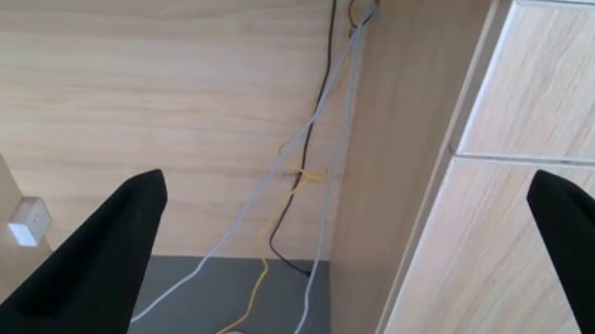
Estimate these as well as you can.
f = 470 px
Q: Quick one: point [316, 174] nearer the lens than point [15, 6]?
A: no
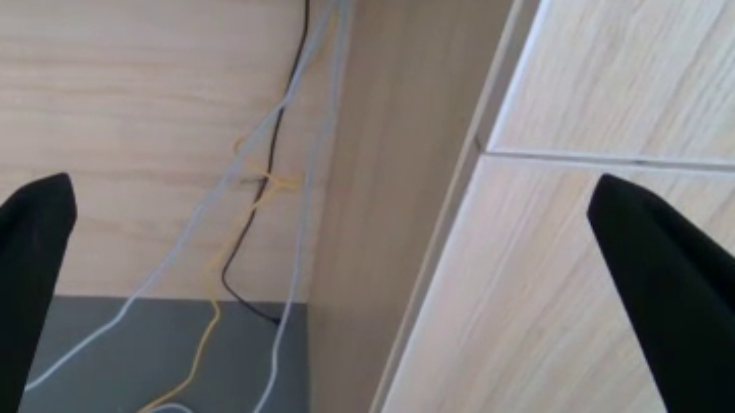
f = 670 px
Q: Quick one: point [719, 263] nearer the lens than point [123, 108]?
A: yes
